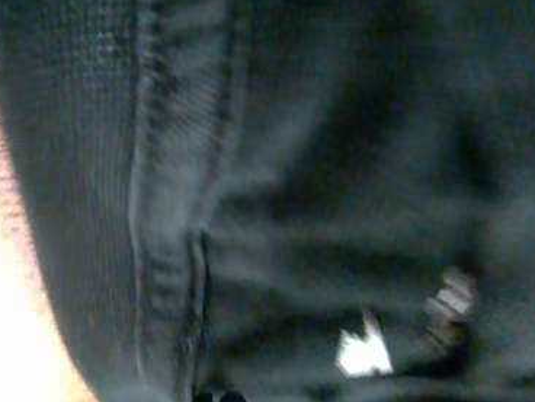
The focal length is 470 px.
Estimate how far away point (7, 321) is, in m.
0.114
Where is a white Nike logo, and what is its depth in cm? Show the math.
Location: (362, 357)
Edges: (338, 355), (383, 340)
Apparent span = √((383 − 338)² + (355 − 340)²) = 47 px
Actual span ≈ 1.2 cm
Distance from the camera = focal length × actual span / apparent span = 470 × 1.2 / 47 = 12.0 cm
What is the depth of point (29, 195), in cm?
9.0
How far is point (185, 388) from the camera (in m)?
0.124
